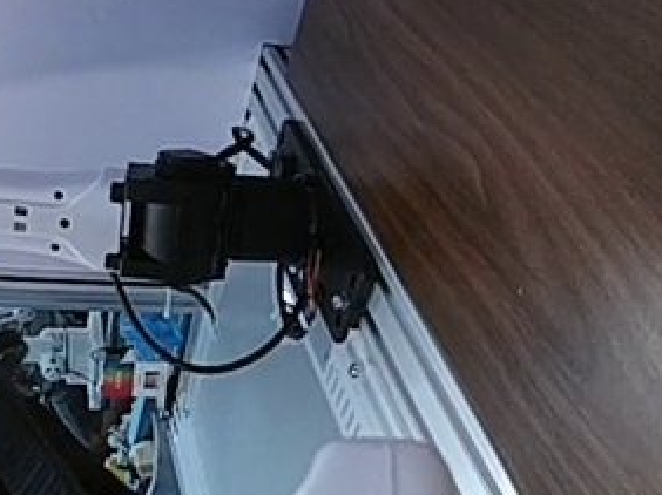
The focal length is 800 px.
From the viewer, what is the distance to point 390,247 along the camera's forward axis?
1.616 ft

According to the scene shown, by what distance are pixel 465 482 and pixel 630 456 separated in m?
0.124

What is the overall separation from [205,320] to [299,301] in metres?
0.318

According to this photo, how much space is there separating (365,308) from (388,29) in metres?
0.182

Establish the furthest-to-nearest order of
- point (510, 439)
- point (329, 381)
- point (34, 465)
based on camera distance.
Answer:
point (329, 381), point (510, 439), point (34, 465)

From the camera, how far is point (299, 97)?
2.112ft

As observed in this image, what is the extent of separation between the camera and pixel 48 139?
71.5 cm

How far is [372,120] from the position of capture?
1.712 ft

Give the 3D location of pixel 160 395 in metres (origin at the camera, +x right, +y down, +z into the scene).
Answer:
(-0.232, 0.205, 1.067)

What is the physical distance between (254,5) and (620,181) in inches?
18.18

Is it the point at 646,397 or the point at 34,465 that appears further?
the point at 646,397

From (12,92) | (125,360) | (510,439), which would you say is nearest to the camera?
(510,439)

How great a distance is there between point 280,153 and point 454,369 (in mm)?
284

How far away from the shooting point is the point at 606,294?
315 mm

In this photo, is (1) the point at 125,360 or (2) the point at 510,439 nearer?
(2) the point at 510,439

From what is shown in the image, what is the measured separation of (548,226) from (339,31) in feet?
0.939

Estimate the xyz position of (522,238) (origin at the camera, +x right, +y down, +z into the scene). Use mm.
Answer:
(90, -4, 369)

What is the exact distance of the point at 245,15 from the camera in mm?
689

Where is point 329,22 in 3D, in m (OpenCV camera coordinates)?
(-0.001, -0.171, 0.589)

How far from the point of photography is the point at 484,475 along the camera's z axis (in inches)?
15.34

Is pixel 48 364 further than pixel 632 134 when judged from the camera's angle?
Yes

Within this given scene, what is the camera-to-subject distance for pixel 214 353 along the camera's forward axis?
851mm

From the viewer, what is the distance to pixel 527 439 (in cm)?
36.0
